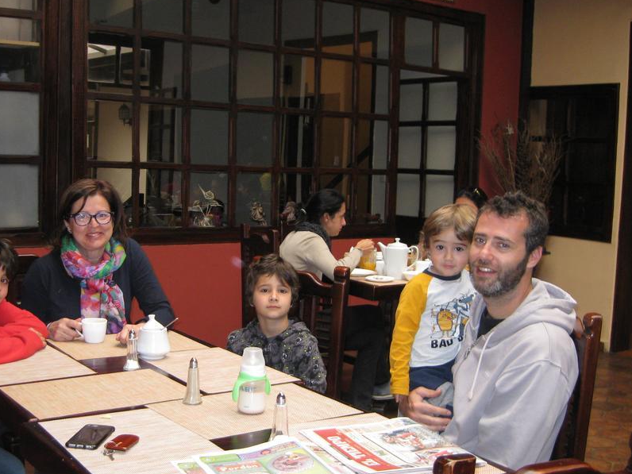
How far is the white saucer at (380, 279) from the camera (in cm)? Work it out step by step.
Edge pixels: (365, 277), (394, 280)
Actual size across the view ≈ 15.0 cm
Size in the image = √((394 − 365)² + (280 − 277)²) = 29 px
Focal length ≈ 830 px
Depth = focal length × actual size ÷ size in the image = 830 × 15.0 ÷ 29 = 429.3 cm
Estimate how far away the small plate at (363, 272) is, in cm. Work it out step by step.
Edge pixels: (351, 271), (375, 273)
Actual size across the view ≈ 13.5 cm
Size in the image = √((375 − 351)² + (273 − 271)²) = 24 px
Depth = focal length × actual size ÷ size in the image = 830 × 13.5 ÷ 24 = 466.9 cm
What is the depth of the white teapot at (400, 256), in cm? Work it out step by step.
Edge pixels: (397, 237), (397, 280)
Actual size across the view ≈ 22.5 cm
Size in the image = 280 − 237 = 43 px
Depth = focal length × actual size ÷ size in the image = 830 × 22.5 ÷ 43 = 434.3 cm
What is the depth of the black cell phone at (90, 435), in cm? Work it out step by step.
Edge pixels: (65, 446), (114, 427)
Actual size across the view ≈ 11.3 cm
Size in the image = √((114 − 65)² + (446 − 427)²) = 53 px
Depth = focal length × actual size ÷ size in the image = 830 × 11.3 ÷ 53 = 177.0 cm
